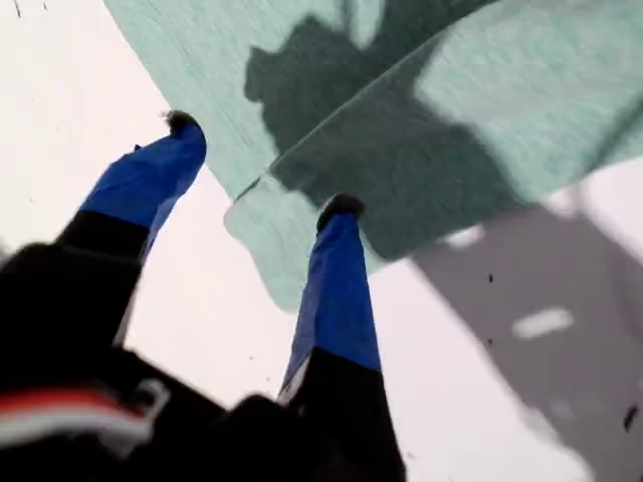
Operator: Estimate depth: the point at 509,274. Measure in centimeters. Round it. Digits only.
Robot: 15
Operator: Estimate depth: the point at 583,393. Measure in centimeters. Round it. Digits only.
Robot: 16
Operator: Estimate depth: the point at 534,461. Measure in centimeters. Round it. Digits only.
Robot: 19
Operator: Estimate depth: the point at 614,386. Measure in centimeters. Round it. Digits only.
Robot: 15
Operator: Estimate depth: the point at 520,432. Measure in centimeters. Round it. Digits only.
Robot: 18
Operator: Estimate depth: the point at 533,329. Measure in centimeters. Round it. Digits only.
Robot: 16
